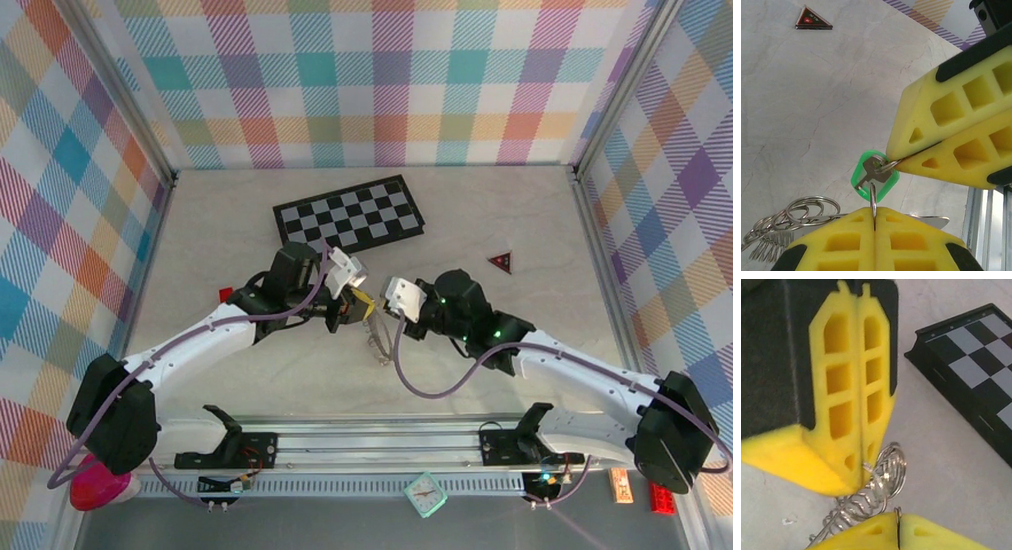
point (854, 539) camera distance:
76 millimetres
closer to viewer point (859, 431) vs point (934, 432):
point (859, 431)
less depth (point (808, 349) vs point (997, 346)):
point (808, 349)
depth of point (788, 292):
68 millimetres
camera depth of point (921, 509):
304 millimetres
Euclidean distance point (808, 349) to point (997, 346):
401 millimetres
